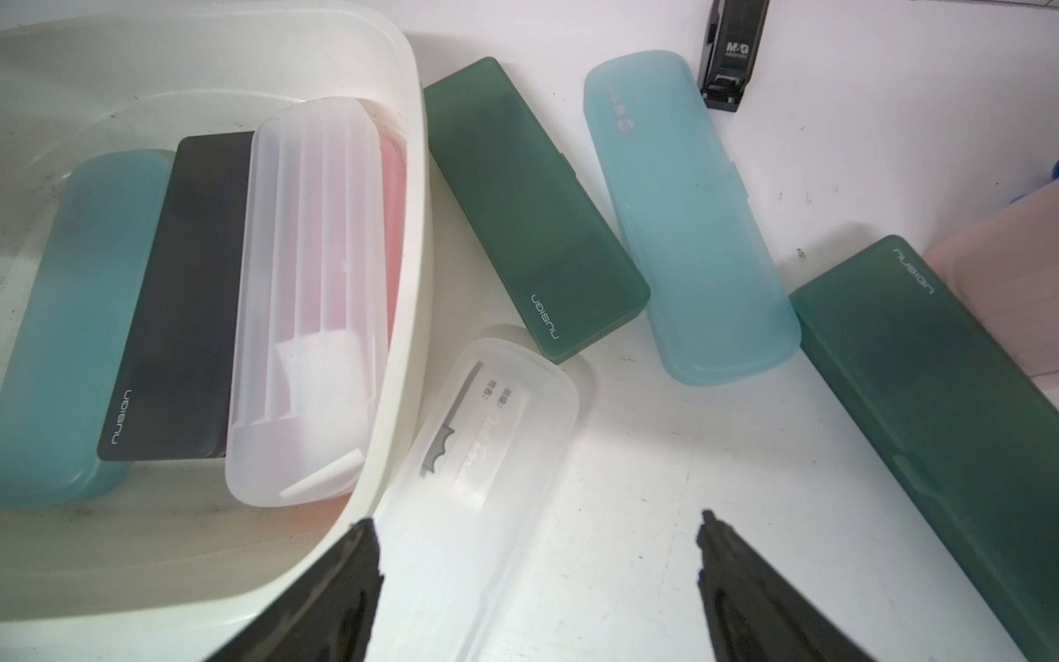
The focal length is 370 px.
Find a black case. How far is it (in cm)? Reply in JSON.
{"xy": [172, 298], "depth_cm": 21.6}
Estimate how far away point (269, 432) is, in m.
0.178
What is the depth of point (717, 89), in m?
0.250
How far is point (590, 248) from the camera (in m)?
0.215
